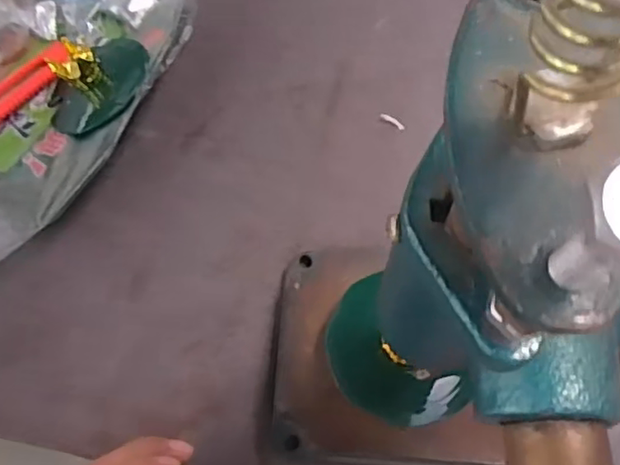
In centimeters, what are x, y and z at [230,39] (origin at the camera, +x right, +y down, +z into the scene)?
(-5.6, -13.4, 43.3)

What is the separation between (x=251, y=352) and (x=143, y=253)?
94 mm

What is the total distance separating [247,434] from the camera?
12.99 inches

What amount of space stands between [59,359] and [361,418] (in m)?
0.173

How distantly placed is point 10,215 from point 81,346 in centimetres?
8.4

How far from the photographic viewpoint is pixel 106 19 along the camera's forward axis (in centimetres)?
42.2

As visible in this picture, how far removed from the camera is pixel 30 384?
1.172 feet

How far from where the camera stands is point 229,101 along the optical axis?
415mm

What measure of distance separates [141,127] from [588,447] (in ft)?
1.070

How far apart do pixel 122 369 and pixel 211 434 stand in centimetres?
6.6

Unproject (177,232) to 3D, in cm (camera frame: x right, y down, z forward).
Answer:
(-8.3, 0.0, 38.8)

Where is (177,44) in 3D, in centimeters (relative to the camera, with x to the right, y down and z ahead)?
(-9.0, -12.6, 42.0)

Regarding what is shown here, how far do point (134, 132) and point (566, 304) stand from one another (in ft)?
1.134

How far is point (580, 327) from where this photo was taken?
9.8 centimetres

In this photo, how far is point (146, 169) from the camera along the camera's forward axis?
392 mm

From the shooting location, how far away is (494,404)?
0.168 metres

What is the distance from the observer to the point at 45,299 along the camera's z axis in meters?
0.357

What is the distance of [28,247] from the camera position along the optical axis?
1.168 ft

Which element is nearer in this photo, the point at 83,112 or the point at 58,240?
the point at 58,240

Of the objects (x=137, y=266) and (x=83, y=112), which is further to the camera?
(x=83, y=112)
